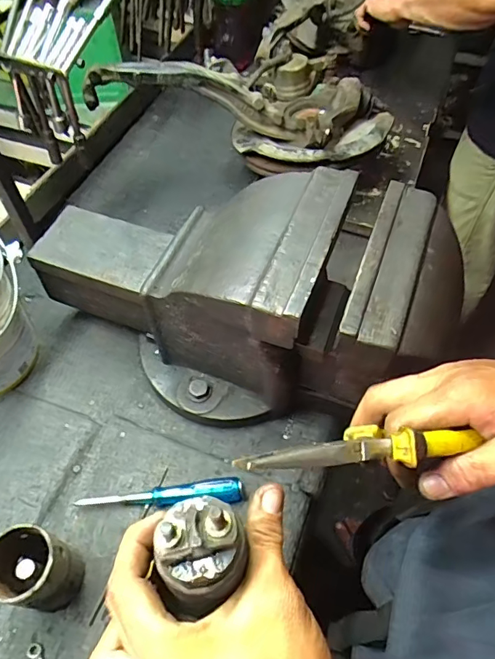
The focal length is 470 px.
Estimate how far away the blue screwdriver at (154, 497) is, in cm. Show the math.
Opposite edges: (75, 502), (245, 493)
Real size across the view ≈ 20.3 cm
Apparent size = √((245 − 75)² + (502 − 493)²) = 170 px
Depth = focal length × real size / apparent size = 470 × 20.3 / 170 = 56.1 cm
